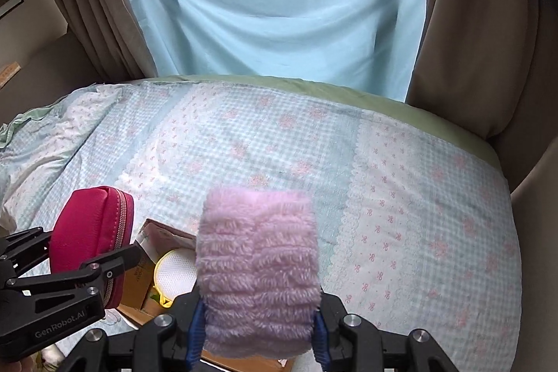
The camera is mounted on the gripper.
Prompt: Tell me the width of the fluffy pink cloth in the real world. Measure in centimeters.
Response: Edge to edge, the fluffy pink cloth spans 5 cm.

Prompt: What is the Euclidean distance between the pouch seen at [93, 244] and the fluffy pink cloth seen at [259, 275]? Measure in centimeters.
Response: Taking depth into account, the pouch and the fluffy pink cloth are 13 cm apart.

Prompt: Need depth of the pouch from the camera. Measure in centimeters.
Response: The distance from the camera to the pouch is 14 cm.

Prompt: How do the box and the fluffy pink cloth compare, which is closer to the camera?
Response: Between the box and the fluffy pink cloth, the one more in the foreground is the fluffy pink cloth.

